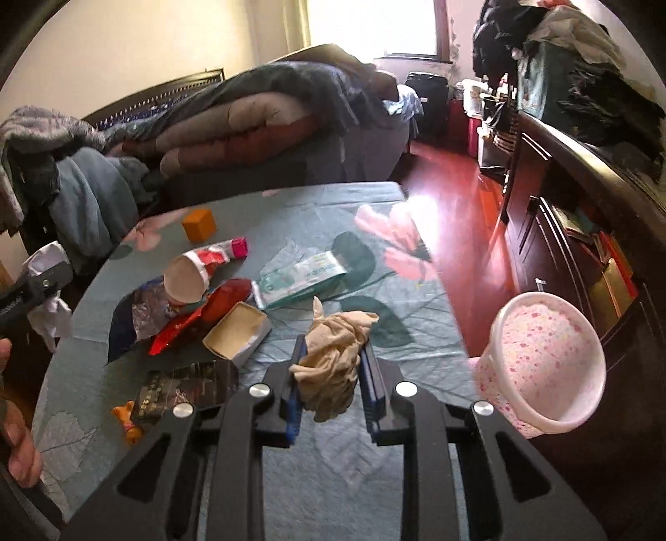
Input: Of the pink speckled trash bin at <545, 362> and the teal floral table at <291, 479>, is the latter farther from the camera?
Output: No
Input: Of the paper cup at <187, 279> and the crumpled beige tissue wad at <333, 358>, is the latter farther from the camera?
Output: No
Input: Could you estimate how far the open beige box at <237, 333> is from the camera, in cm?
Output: 19.7 cm
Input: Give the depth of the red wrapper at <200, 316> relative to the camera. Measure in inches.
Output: 7.4 in
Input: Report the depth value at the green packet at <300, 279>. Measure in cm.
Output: 24.4 cm
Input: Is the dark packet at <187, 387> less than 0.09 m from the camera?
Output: No
